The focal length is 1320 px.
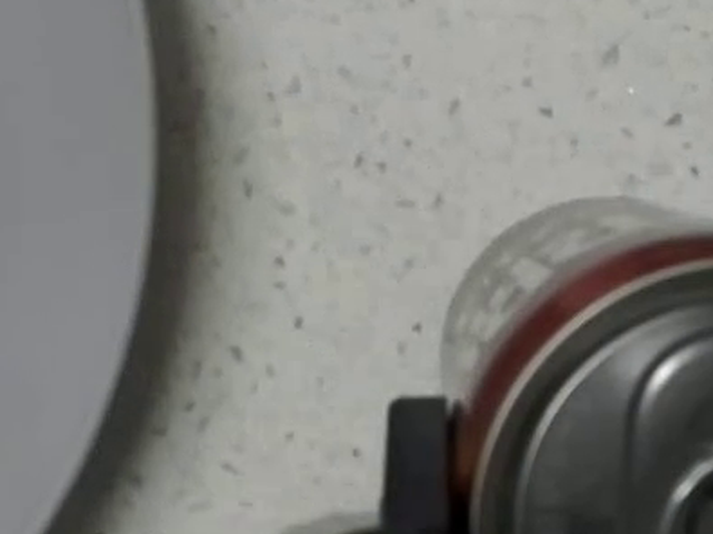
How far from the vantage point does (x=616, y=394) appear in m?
0.14

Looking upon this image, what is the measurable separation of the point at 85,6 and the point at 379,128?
5.4 cm

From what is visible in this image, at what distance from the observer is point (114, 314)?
0.750ft

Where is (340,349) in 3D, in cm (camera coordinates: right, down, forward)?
(-0.3, 1.5, 24.2)

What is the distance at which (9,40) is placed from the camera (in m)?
0.23

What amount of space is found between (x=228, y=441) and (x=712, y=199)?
0.325 feet

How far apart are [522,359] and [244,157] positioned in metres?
0.10

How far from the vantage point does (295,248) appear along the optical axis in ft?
0.79

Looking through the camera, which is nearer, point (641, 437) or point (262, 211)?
point (641, 437)

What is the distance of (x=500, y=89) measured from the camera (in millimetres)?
234

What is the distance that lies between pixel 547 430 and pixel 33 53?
127mm

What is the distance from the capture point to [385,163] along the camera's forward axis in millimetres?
236

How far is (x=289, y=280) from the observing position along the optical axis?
0.24 meters

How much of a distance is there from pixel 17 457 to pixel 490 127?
10.2 centimetres

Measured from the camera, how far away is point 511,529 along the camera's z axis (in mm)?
143

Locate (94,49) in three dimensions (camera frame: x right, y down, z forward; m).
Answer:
(-0.044, -0.036, 0.226)

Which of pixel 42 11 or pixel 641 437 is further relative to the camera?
pixel 42 11

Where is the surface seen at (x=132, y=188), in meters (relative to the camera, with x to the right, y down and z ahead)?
(-0.038, -0.013, 0.227)

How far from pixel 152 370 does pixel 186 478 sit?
0.070 ft

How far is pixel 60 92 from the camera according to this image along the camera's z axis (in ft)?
0.75
